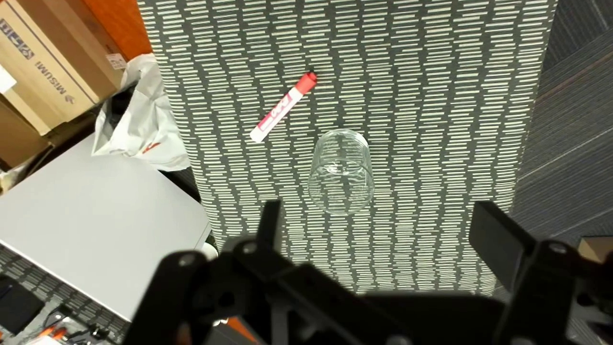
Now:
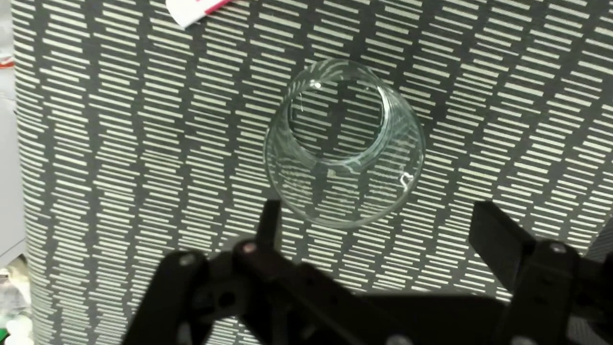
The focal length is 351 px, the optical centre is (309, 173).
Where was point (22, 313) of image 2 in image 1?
hidden
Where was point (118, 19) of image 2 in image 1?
[229, 144]
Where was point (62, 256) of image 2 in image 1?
hidden
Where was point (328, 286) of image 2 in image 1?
on the gripper
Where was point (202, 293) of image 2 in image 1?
on the gripper
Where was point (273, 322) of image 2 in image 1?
on the gripper
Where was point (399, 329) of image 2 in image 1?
on the gripper
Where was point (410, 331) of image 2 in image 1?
on the gripper
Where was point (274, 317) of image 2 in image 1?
on the gripper
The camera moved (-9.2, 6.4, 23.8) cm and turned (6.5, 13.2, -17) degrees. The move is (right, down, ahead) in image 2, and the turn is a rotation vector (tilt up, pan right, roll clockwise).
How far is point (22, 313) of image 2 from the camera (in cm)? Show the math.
Same point in image 1: hidden, so can't triangulate
Depth ≈ 87.7 cm
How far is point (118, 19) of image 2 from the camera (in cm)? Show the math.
Same point in image 1: (229, 144)
Lens distortion: small
Corrected for the turn = (229, 144) rotated by (-6.5, -13.2, 17) degrees = (147, 146)
Disparity in y = 146 - 19 = 127 px
Pixels from centre = 146 - 173 = -27 px
Depth = (focal length * move down - pixels from centre * move ahead) / disparity = (351 * 6.4 - (-27) * 23.8) / 127 = (2246.4 - (-642.6)) / 127 = 2889 / 127 = 22.7 cm
